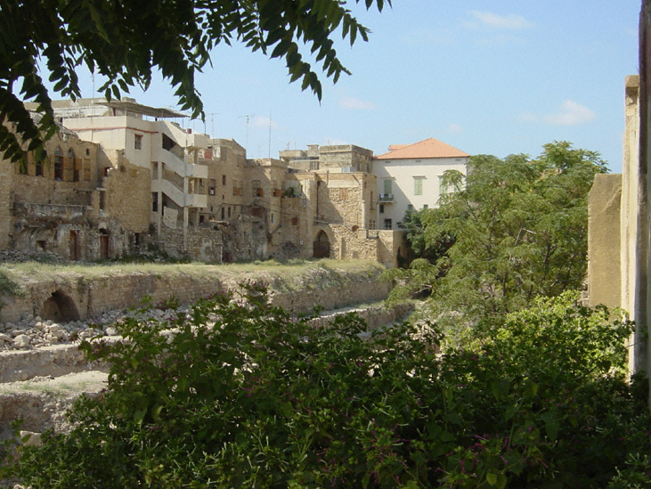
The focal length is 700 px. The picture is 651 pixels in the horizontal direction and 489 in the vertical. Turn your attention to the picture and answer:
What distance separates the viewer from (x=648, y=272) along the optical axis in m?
5.15

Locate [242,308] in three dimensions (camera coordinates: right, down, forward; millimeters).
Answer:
(-542, 420, 4630)

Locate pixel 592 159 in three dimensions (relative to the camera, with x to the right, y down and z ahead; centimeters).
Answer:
(964, -305, 2515)

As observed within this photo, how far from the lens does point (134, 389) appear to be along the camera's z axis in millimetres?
3969

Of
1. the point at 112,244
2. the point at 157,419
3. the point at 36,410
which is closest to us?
the point at 157,419

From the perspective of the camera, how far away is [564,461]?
3.38m

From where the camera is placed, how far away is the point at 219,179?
4095cm

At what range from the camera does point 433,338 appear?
15.3 feet

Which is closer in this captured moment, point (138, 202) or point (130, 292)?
point (130, 292)

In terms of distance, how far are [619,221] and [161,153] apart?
3012 centimetres

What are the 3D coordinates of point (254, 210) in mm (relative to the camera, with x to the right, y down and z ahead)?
(-4452, -2119, 44073)

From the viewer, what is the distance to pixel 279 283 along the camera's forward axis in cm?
3079

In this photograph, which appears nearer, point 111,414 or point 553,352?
point 111,414

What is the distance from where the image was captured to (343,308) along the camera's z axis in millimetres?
33672

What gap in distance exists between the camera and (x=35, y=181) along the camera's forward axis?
29.3 meters

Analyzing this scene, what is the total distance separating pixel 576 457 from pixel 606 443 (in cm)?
20

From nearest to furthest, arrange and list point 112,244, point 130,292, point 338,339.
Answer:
point 338,339 → point 130,292 → point 112,244

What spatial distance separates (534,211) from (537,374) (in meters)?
13.9

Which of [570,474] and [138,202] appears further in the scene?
[138,202]

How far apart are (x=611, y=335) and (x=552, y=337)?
0.46 meters

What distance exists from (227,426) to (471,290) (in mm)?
13466

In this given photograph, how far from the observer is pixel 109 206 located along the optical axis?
32.3 m

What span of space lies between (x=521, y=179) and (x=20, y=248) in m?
19.2
